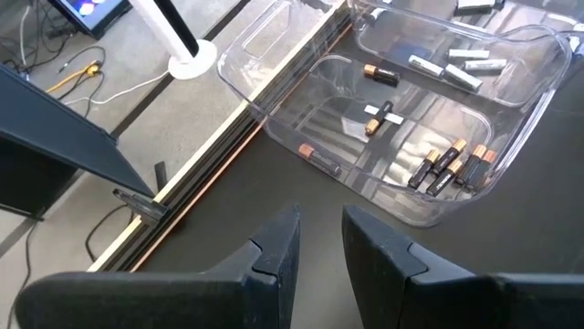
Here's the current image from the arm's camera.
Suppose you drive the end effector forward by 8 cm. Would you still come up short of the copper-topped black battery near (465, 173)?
yep
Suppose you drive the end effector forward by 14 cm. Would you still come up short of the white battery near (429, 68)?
yep
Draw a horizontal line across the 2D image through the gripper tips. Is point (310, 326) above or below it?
below
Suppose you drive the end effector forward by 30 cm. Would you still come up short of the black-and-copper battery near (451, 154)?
nope
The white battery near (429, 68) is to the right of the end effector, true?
yep
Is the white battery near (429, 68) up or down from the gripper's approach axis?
up
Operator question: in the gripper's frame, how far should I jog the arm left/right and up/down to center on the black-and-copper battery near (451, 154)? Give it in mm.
145 mm to the right, then 33 mm down
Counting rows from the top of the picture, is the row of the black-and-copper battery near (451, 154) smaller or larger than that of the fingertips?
smaller
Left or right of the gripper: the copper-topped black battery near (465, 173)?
right
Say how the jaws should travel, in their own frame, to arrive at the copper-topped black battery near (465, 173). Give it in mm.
156 mm to the right, then 47 mm down, then 170 mm forward
